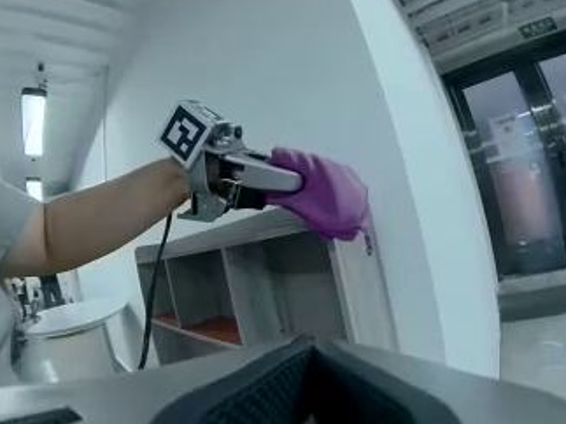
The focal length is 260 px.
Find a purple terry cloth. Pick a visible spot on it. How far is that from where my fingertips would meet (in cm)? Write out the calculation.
Where the fingertips would meet: pixel (302, 324), depth ≈ 10.7 cm
Purple terry cloth: pixel (332, 202), depth ≈ 33.8 cm
Forward = object depth − fingertip depth = 33.8 − 10.7 = 23.1 cm
Right of the fingertips ≈ 2.4 cm
Down from the fingertips ≈ -5.1 cm
Straight-line distance = √(forward² + right² + down²) = √(23.1² + 2.4² + (-5.1)²) = 23.8 cm
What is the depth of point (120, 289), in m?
1.56
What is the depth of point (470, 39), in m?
2.10
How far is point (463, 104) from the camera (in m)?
2.65
